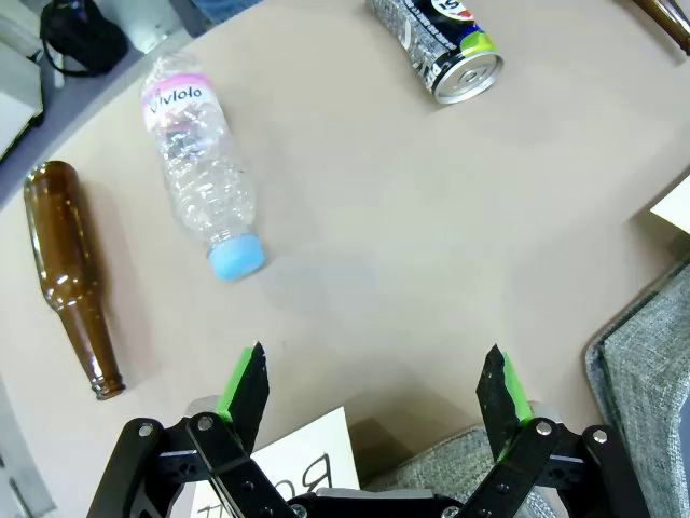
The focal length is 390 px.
<question>Tell me the distance from the viewpoint to point (183, 158). Answer in inches. Just the number.</question>
<answer>8.8</answer>
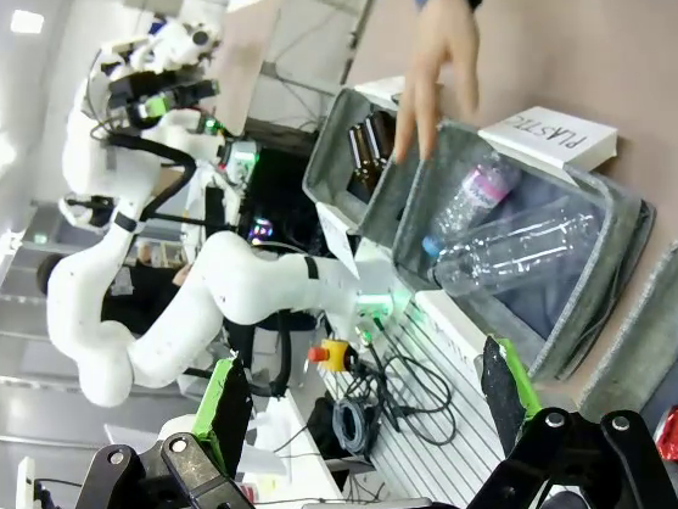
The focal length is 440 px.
<question>Tell me the distance from the viewpoint to point (489, 329). Answer in inches. Just the number.</question>
<answer>20.6</answer>
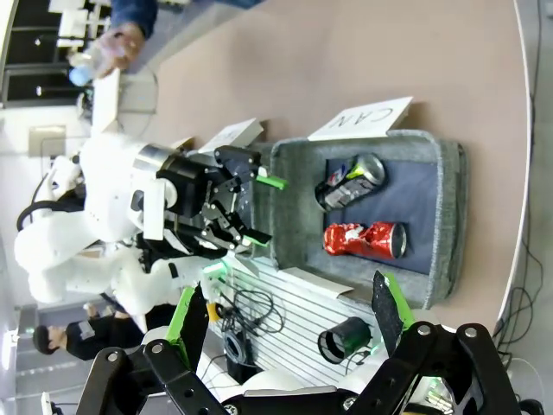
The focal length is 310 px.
<question>Tell me the distance from the viewpoint to the basket @ (449, 217). Answer in inches. Just the number.</question>
<answer>12.8</answer>
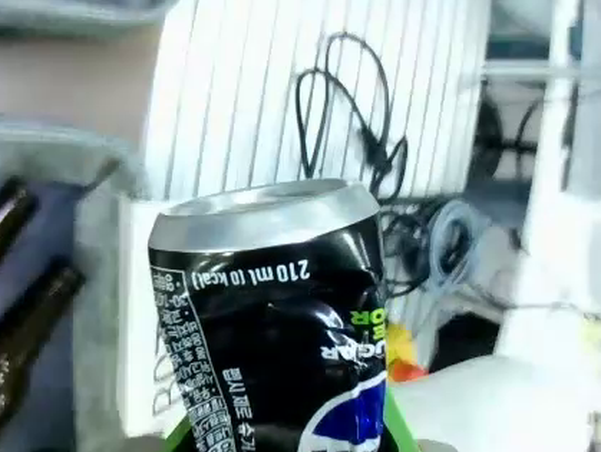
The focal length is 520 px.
<question>Tell me the distance from the viewpoint to the can @ (280, 375). Answer in inches. Just the number.</question>
<answer>3.9</answer>
